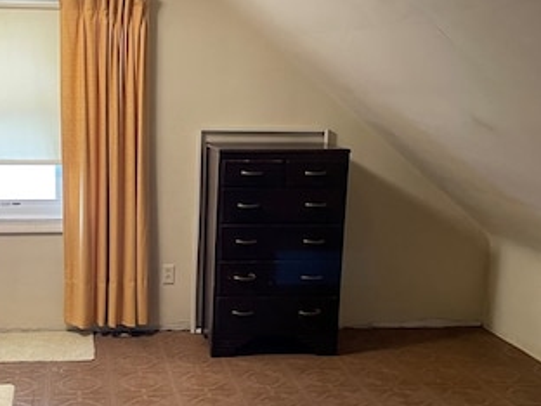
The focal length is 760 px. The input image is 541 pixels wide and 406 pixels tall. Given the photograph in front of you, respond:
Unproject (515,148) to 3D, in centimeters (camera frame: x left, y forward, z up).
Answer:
(-83, 272, 18)

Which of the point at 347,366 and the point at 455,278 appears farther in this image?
the point at 455,278

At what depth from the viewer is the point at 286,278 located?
391 centimetres

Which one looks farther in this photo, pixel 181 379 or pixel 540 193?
pixel 181 379

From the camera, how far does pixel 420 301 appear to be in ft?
15.0

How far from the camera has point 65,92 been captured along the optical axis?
3861 millimetres

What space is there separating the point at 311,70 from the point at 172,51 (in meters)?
0.74

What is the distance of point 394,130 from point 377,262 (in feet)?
3.15

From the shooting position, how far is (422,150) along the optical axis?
147 inches

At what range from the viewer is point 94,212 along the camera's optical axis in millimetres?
3959

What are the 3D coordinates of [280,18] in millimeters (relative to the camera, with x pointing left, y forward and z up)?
(-36, 3432, 822)

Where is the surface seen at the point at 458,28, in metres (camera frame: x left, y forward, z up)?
(-0.50, 2.15, 0.47)

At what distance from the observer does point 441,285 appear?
4581 millimetres

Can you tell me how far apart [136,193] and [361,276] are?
55.3 inches

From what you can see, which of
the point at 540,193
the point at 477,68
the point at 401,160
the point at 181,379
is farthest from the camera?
the point at 401,160

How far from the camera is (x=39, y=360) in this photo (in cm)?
369

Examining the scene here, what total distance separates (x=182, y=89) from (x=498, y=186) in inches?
66.3

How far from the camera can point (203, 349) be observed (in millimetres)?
3996

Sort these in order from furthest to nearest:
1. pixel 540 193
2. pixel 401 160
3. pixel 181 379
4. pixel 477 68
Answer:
pixel 401 160 → pixel 181 379 → pixel 540 193 → pixel 477 68

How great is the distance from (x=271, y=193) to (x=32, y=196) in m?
1.34

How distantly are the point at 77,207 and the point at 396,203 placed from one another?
1797 mm

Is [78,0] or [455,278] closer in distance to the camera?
[78,0]

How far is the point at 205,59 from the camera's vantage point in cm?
408
